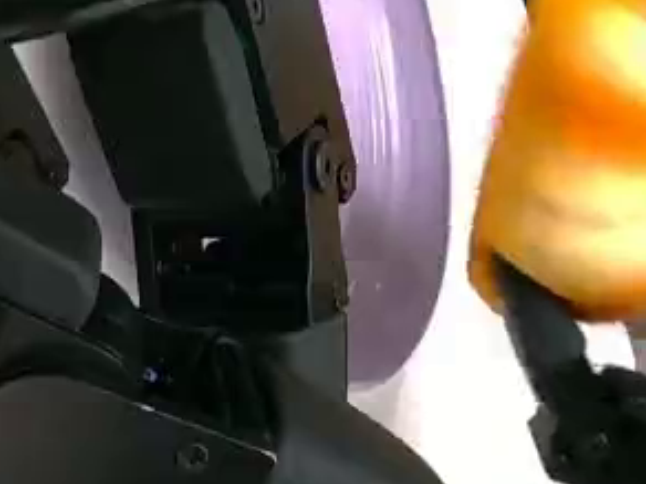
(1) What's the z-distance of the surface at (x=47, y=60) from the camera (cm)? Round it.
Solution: 19
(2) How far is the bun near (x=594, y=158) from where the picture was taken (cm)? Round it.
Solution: 17
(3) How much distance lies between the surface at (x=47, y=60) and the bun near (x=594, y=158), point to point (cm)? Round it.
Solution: 12
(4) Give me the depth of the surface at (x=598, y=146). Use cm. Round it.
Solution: 17
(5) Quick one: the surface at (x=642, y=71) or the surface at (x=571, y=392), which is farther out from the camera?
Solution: surface at (x=571, y=392)
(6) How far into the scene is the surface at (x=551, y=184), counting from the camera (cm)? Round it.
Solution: 18
